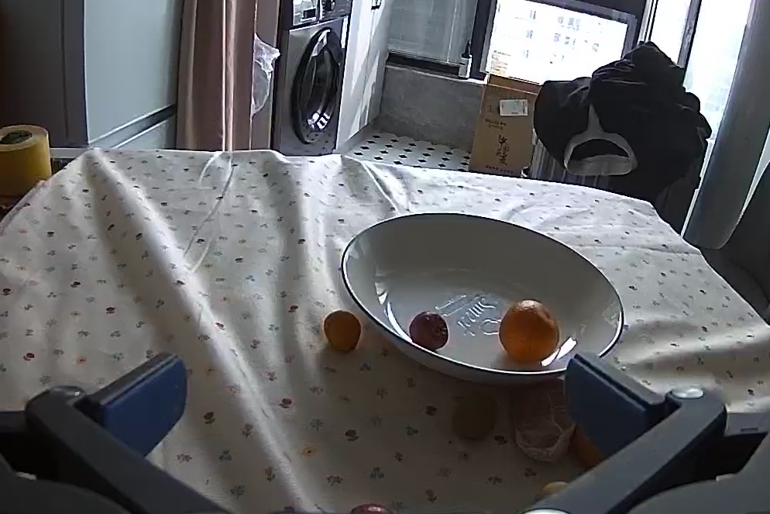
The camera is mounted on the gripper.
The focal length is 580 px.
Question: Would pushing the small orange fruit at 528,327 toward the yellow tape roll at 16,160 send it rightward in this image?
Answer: no

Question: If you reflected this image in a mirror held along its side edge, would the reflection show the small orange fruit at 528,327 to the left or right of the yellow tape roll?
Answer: left

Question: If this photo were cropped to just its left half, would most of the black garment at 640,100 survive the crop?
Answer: no

